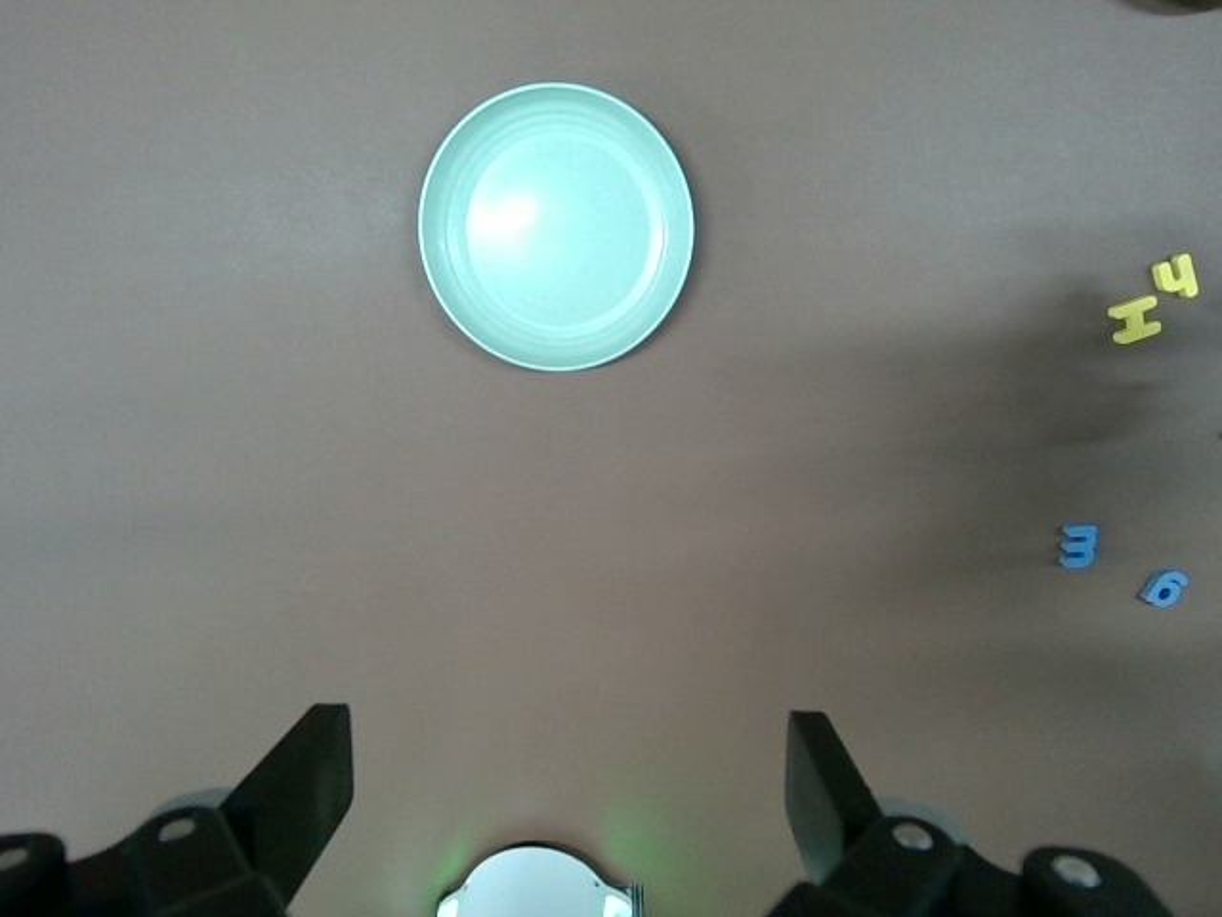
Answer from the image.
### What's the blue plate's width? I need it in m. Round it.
0.20

